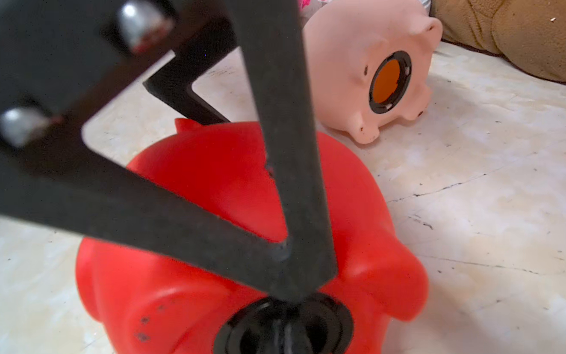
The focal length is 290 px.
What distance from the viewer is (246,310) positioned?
0.079 m

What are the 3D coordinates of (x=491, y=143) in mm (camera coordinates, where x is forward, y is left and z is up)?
(235, -170, 25)

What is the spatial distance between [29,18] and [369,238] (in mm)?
78

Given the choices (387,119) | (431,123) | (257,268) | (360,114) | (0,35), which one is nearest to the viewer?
(0,35)

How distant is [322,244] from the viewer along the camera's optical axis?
0.067 metres

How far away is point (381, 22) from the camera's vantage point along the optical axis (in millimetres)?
200

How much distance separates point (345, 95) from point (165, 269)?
178 mm

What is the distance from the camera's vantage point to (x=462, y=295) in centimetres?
15.4

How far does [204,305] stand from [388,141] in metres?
0.220

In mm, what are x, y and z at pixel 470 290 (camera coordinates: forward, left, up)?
(155, -102, -57)

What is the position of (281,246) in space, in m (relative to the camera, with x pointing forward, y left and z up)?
(0.069, 0.000, -0.016)

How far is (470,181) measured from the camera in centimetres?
21.0

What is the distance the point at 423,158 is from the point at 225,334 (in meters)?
0.207

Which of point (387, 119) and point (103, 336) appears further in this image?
point (387, 119)

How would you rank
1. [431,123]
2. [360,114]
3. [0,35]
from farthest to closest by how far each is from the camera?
[431,123]
[360,114]
[0,35]

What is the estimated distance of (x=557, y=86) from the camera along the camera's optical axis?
281 millimetres

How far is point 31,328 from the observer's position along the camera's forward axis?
169 mm

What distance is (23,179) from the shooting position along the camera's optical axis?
1.72 inches

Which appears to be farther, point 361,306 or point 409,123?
point 409,123

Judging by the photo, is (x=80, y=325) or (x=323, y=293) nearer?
(x=323, y=293)

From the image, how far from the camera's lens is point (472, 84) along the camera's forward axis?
0.302 m

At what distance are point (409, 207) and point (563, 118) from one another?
6.73 inches

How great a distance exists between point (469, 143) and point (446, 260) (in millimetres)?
115
